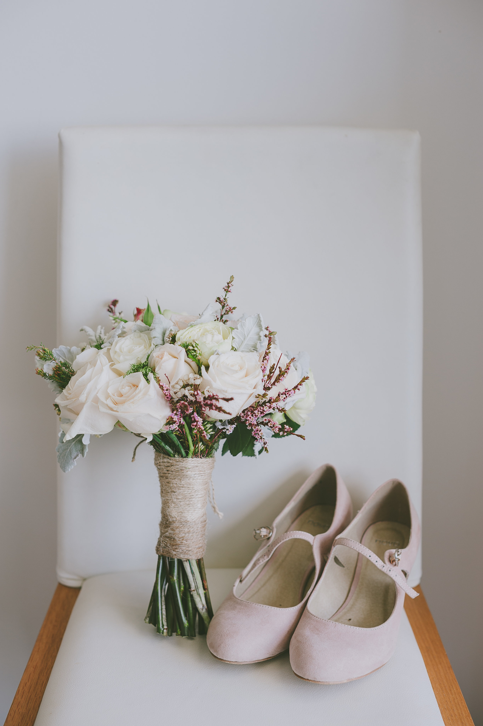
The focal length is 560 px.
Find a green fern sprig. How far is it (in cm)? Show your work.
Location: (57, 369)
Endpoints: (33, 345), (67, 382)
Span in the image = sqrt((67 - 33)^2 + (382 - 345)^2) = 50 px
Physical span ≈ 4.9 cm
Distance from the camera = focal length * physical span / span in the image = 560 * 4.9 / 50 = 54.9 cm
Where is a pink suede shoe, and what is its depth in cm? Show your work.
Location: (359, 592)
Endpoints: (322, 682), (404, 486)
Span in the image = sqrt((404 - 322)^2 + (682 - 486)^2) = 212 px
Physical span ≈ 23.4 cm
Distance from the camera = focal length * physical span / span in the image = 560 * 23.4 / 212 = 61.8 cm
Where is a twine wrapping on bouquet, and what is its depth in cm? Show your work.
Location: (183, 505)
Endpoints: (181, 559), (184, 459)
Span in the image = sqrt((184 - 181)^2 + (559 - 459)^2) = 100 px
Physical span ≈ 10.1 cm
Distance from the camera = focal length * physical span / span in the image = 560 * 10.1 / 100 = 56.6 cm
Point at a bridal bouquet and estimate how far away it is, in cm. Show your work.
Location: (178, 419)
Endpoints: (176, 314), (184, 634)
Span in the image = sqrt((184 - 176)^2 + (634 - 314)^2) = 320 px
Physical span ≈ 30.2 cm
Distance from the camera = focal length * physical span / span in the image = 560 * 30.2 / 320 = 52.9 cm
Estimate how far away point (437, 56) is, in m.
0.787
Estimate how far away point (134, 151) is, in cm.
70.5
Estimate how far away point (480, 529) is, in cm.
84.6
